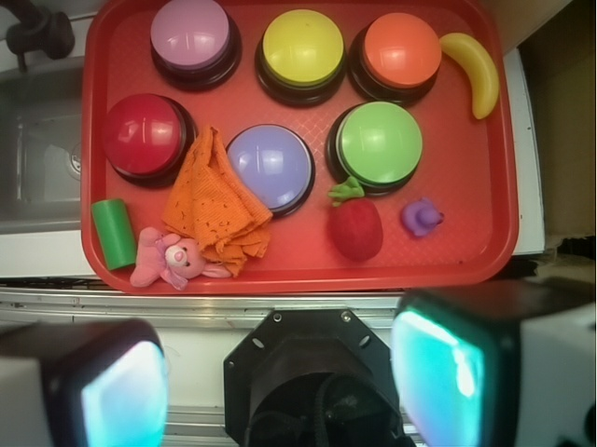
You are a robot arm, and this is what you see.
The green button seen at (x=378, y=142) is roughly 3.0 in across.
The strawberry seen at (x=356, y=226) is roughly 1.8 in across.
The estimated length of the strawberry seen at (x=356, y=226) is 2.7 in.
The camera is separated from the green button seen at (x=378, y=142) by 10.2 in.
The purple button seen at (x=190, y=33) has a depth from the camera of 10.3 in.
